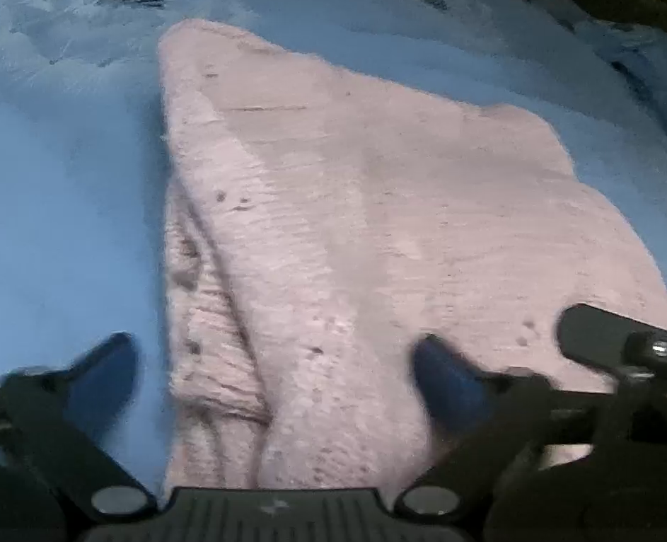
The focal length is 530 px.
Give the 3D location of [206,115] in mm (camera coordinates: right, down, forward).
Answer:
(-38, -47, 152)

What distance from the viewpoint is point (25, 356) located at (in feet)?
0.455

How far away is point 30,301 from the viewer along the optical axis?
0.489ft

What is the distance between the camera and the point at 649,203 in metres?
0.425

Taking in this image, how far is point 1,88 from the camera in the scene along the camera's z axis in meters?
0.190

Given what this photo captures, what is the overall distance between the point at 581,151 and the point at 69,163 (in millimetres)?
391

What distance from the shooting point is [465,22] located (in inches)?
20.45

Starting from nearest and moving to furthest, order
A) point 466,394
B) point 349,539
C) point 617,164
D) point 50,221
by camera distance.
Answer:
1. point 349,539
2. point 466,394
3. point 50,221
4. point 617,164

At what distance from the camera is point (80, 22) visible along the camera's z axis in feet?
0.781

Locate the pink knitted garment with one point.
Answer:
(349, 228)

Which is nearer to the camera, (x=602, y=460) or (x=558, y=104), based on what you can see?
(x=602, y=460)

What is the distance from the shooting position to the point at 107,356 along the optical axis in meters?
0.116

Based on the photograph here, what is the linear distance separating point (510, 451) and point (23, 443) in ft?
0.249

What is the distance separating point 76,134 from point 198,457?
142mm

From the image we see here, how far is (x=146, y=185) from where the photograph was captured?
196 mm

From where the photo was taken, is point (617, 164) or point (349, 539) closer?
point (349, 539)

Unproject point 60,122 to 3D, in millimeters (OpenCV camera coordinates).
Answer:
(-114, -61, 195)

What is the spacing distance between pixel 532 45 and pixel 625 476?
2.035ft
